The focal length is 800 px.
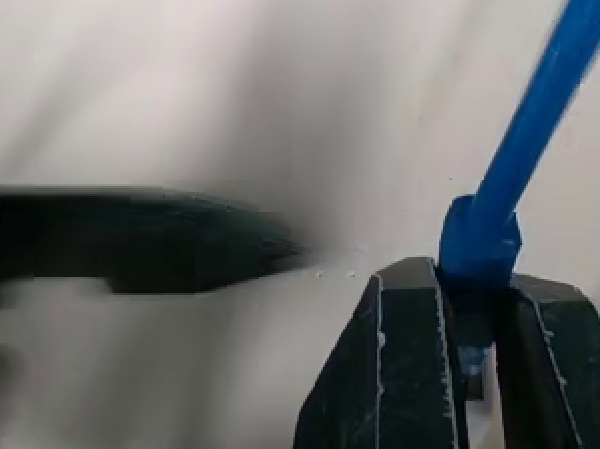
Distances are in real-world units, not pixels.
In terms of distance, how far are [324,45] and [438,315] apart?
0.139 m

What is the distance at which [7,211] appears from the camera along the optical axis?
0.553 ft

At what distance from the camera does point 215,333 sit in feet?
0.596

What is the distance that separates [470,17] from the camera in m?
0.185

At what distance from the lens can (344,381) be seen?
0.244 ft

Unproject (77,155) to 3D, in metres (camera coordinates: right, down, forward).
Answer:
(-0.065, -0.020, 0.247)

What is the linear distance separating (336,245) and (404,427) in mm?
110

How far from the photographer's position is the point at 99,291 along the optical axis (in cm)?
20.9

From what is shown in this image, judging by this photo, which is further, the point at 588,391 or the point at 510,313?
the point at 510,313

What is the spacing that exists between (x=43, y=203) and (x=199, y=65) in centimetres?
8.1

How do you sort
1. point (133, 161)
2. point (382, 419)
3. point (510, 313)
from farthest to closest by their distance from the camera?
point (133, 161), point (510, 313), point (382, 419)

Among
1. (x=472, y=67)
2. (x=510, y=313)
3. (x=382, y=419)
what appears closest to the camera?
(x=382, y=419)

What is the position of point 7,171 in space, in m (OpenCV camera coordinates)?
(-0.091, -0.016, 0.264)

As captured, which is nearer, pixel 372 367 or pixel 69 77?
pixel 372 367

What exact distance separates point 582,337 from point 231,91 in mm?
155

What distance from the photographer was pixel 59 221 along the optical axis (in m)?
0.169

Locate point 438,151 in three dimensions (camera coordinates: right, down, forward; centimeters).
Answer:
(3.0, -1.6, 17.1)

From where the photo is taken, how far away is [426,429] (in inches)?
2.54

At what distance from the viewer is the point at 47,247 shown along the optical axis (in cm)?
17.0

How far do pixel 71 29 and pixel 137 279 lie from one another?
0.465 feet

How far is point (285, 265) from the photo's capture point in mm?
180

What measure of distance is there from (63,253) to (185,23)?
0.103 metres
